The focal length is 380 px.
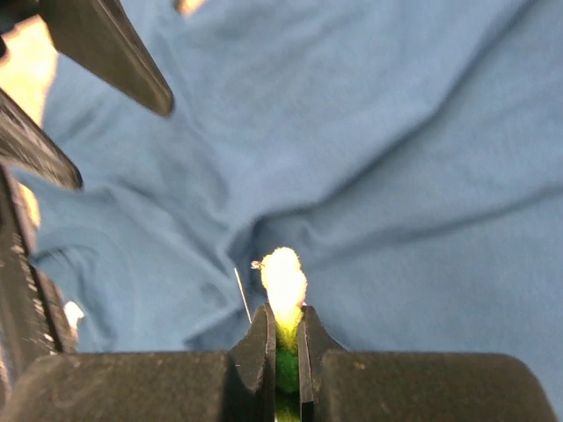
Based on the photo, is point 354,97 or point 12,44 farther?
point 12,44

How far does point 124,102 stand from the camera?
377mm

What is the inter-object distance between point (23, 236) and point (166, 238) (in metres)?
0.216

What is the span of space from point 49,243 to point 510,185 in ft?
1.315

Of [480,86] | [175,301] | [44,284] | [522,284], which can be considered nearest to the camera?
[522,284]

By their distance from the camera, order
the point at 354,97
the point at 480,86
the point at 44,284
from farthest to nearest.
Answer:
the point at 44,284 > the point at 354,97 > the point at 480,86

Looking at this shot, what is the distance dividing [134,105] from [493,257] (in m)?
0.332

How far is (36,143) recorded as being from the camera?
0.136 m

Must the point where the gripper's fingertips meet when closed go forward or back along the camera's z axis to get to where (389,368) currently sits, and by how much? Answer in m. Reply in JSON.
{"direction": "back", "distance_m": 0.112}

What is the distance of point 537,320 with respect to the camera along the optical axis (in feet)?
0.649

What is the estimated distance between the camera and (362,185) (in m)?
0.253

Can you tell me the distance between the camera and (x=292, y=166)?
0.277 metres

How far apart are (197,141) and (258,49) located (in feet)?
0.300

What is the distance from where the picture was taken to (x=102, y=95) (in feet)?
1.281

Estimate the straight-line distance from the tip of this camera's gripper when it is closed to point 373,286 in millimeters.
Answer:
111

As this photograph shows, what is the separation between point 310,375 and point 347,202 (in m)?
0.183

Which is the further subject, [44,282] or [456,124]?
[44,282]

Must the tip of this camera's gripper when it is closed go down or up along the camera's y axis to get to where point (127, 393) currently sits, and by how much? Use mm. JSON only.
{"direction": "up", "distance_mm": 23}

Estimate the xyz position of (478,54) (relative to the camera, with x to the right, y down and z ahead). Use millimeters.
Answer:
(125, -99, 236)

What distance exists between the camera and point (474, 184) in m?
0.221

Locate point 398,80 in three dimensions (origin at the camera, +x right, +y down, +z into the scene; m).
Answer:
(0.080, -0.090, 0.260)

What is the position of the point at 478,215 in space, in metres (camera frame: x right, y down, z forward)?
(0.114, 0.003, 0.216)

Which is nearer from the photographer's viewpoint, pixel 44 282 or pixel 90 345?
pixel 90 345

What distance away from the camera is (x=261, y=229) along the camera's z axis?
0.274 m

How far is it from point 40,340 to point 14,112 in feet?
1.045

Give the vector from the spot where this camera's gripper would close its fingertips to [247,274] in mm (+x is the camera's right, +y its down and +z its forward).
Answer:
(-26, 7, 122)

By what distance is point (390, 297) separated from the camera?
0.235 meters
